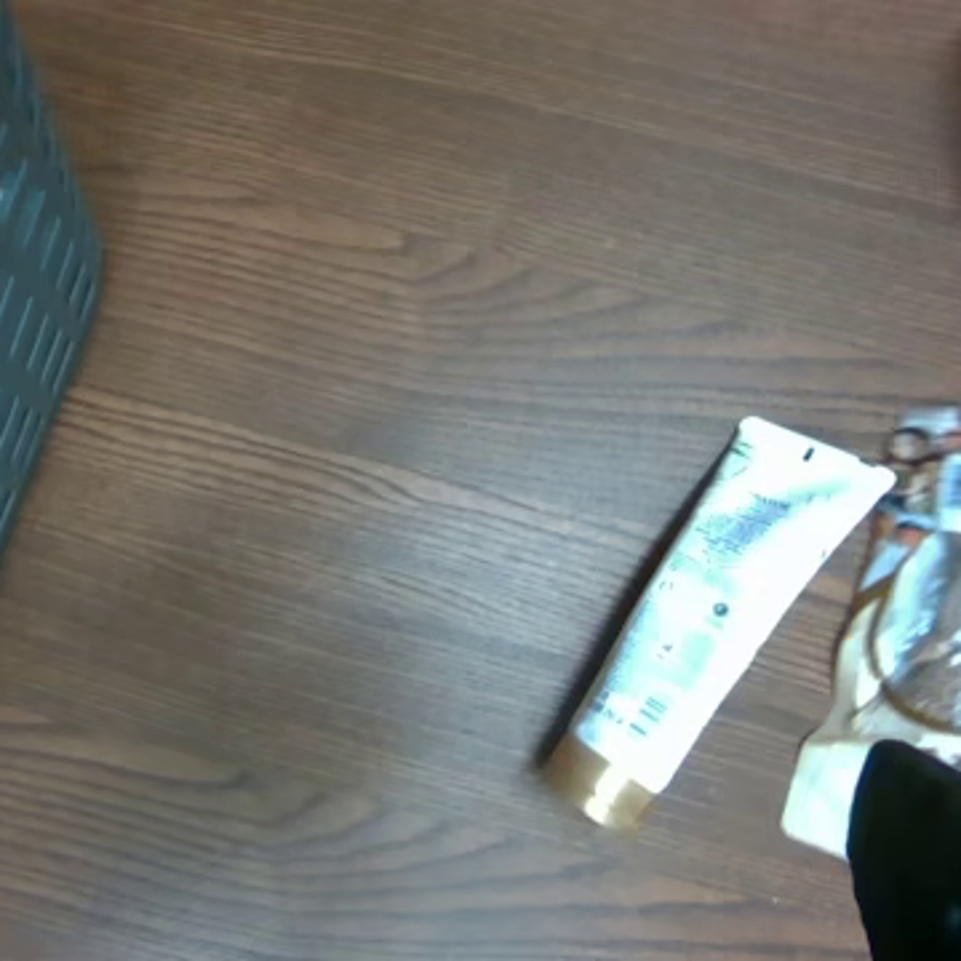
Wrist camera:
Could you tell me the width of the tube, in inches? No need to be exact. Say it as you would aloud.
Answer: two inches
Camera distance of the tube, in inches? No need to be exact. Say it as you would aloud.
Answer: sixteen inches
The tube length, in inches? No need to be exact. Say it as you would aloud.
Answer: eight inches
